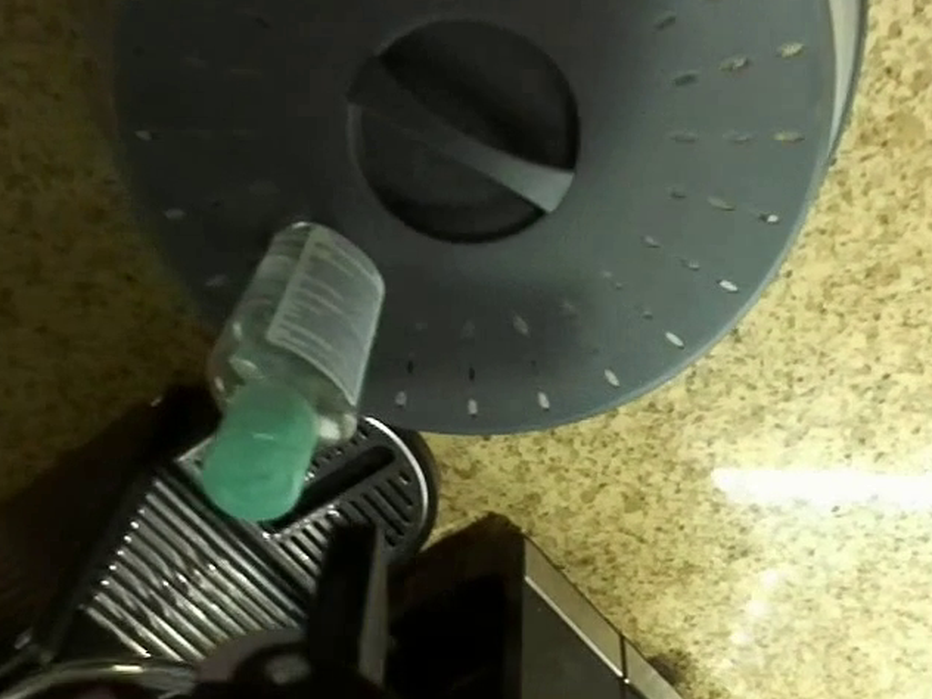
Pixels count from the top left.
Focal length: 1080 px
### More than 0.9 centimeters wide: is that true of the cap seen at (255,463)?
yes

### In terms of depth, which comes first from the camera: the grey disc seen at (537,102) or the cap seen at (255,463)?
the cap

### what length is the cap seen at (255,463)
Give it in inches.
1.3 inches

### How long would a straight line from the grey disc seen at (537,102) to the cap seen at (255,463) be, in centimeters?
14.2 centimeters

